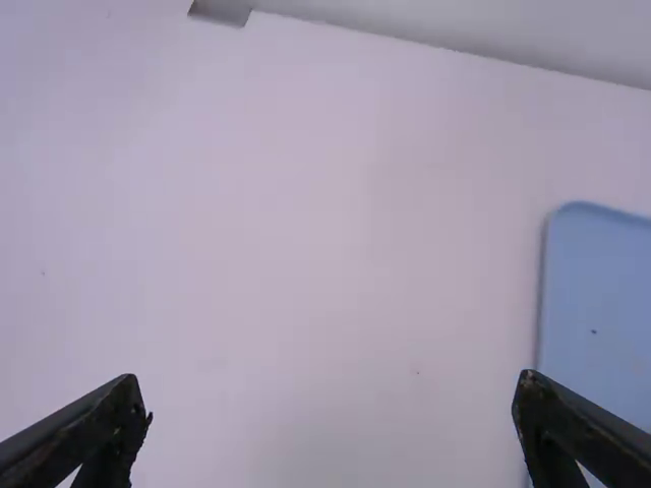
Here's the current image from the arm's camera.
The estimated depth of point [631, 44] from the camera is 41.7 cm.
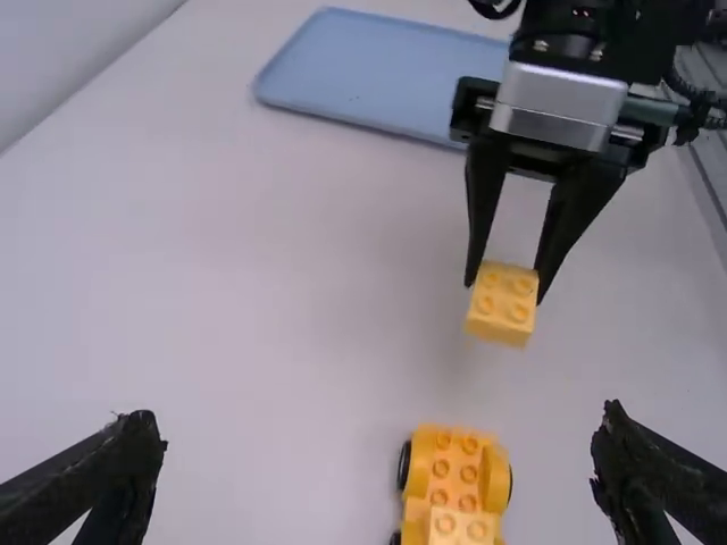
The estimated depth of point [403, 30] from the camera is 64.2 cm.
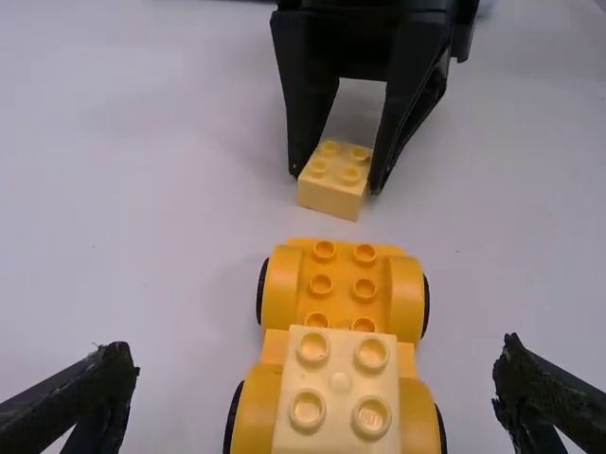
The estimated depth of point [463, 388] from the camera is 13.6 cm.
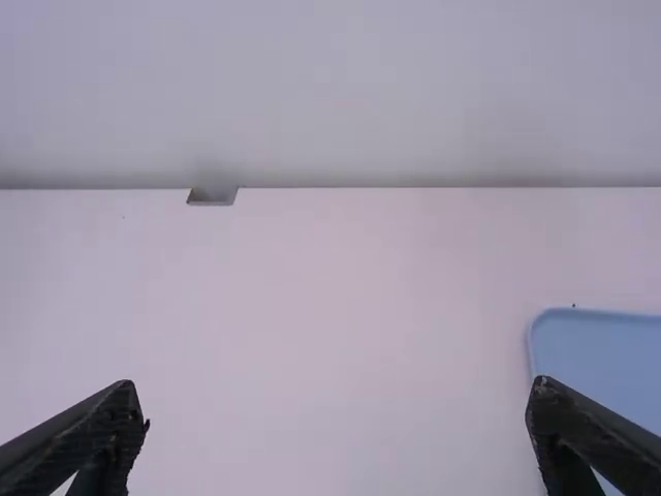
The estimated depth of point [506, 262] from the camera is 42.4 cm.
